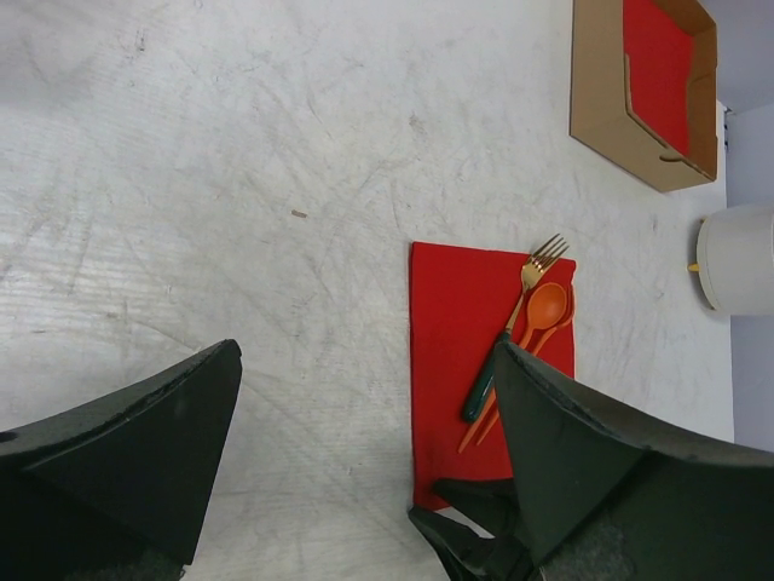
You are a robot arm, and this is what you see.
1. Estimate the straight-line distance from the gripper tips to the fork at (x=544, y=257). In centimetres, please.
~33.7 centimetres.
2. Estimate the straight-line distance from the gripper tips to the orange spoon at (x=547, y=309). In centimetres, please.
~31.7 centimetres.
